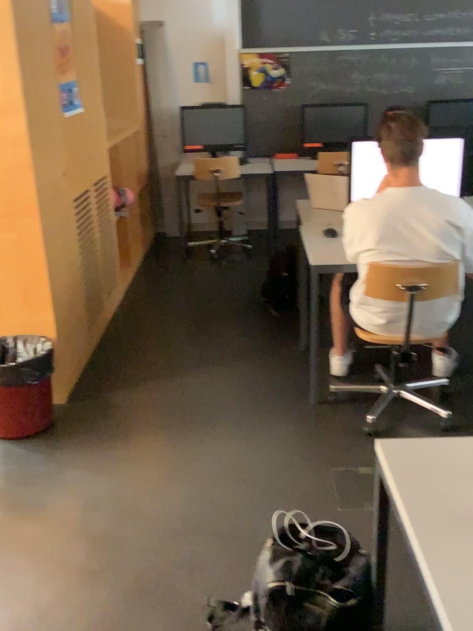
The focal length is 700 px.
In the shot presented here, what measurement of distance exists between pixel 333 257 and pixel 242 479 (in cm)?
104

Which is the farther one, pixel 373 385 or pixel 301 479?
pixel 373 385

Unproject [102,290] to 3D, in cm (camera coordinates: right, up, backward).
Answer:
(-85, 16, -445)

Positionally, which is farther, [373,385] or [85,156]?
[85,156]

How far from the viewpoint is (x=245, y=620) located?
2.01 m

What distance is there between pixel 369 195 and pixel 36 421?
1763 mm

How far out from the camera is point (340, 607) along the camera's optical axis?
5.70ft

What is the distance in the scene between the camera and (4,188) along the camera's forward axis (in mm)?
3145

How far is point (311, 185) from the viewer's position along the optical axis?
403cm

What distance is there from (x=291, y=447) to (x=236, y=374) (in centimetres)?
78

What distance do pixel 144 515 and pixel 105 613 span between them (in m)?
0.49

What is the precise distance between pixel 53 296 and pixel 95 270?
97 cm

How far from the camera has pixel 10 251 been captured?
10.6ft

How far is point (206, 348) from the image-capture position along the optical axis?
4023 mm

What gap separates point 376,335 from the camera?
9.77ft

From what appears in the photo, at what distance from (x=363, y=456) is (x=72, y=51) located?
2.60m

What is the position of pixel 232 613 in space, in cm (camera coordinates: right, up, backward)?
(-1, -86, -202)

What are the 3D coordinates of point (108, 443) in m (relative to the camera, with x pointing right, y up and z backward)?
(-0.56, -0.56, -3.06)

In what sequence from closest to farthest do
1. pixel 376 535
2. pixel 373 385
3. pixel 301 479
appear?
1. pixel 376 535
2. pixel 301 479
3. pixel 373 385

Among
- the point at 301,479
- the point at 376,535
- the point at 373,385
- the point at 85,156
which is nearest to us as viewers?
the point at 376,535

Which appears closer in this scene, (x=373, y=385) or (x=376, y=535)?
(x=376, y=535)

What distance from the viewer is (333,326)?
360 centimetres

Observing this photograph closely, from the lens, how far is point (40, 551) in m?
2.39
